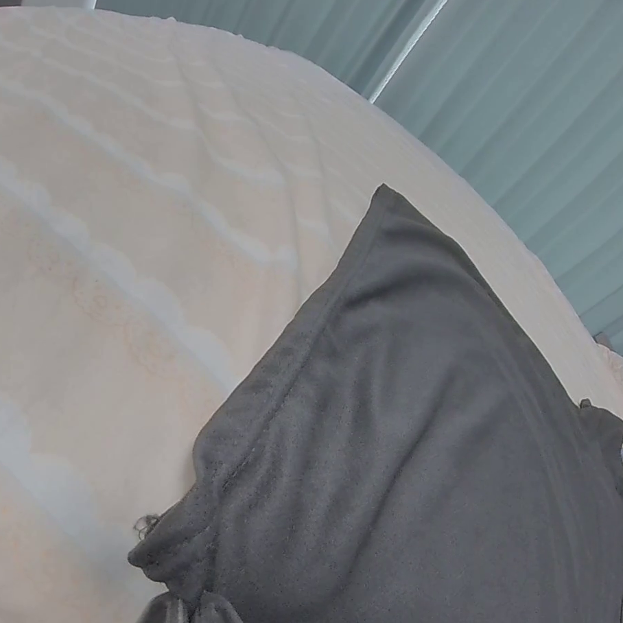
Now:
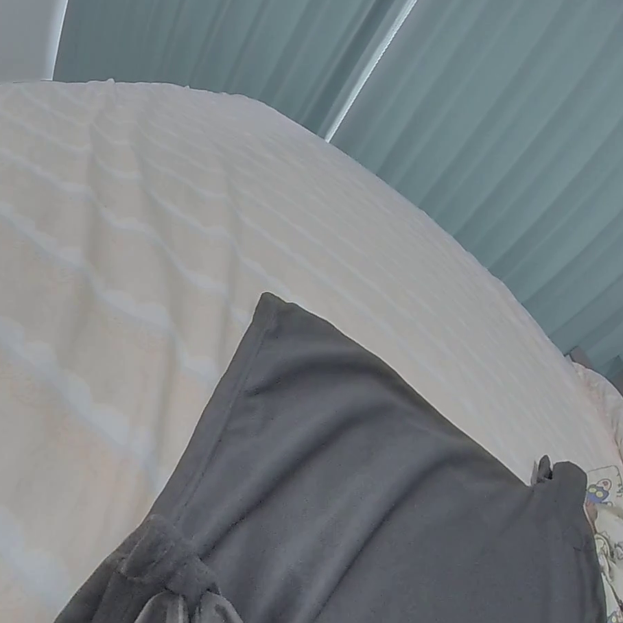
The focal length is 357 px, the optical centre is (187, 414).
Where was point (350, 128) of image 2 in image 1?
[393, 95]
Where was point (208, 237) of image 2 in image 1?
[296, 144]
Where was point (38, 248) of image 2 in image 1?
[151, 117]
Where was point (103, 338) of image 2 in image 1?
[230, 189]
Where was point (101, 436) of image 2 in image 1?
[245, 256]
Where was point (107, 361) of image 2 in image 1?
[237, 205]
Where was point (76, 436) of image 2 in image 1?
[223, 250]
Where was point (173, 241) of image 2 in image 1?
[268, 139]
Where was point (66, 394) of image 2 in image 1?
[206, 219]
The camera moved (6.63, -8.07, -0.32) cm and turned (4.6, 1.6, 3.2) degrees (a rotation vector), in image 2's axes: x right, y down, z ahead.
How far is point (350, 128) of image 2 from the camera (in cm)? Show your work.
Match in image 1: (393, 95)
Lens distortion: too large to triangulate
Depth ≈ 108.8 cm
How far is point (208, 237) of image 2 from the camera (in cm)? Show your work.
Match in image 1: (296, 144)
Lens distortion: too large to triangulate
Depth ≈ 32.2 cm
